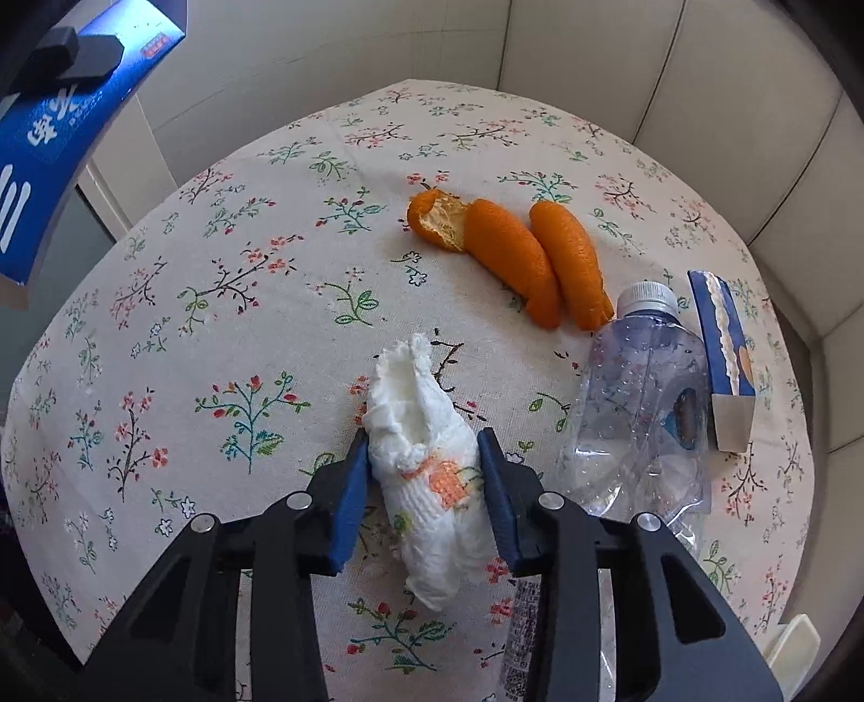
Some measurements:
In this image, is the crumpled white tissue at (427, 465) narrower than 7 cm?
yes
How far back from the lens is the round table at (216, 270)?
16.5 cm
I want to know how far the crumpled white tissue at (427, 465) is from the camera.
10.0 cm
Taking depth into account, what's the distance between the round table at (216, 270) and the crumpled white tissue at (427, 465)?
16.4 cm
